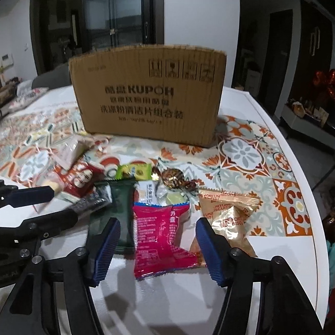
Q: Depth check: which is nearer the camera, the patterned mat located at (246, 154) or the white table located at (284, 252)?
A: the white table
Q: Depth check: which is nearer the camera, the pink packet located at (158, 236) or point (85, 164)?
A: the pink packet located at (158, 236)
Q: Depth check: which is nearer the camera, the gold fortune biscuit bag located at (230, 218) or point (225, 264)?
A: point (225, 264)
Q: Depth check: which is nearer the camera, point (172, 191) or point (228, 49)?
A: point (172, 191)
